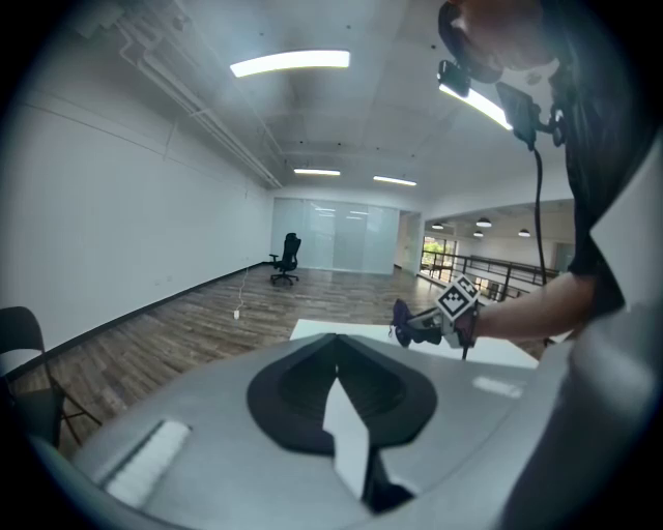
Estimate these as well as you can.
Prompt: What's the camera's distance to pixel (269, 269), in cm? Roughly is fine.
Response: Looks like 420 cm.

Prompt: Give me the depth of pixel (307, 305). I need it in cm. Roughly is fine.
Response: Somewhere near 235 cm.

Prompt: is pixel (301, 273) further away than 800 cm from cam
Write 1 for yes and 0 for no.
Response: 0

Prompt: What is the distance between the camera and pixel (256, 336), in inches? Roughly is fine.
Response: Approximately 59 in.

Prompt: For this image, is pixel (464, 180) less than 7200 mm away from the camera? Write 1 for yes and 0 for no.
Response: 1

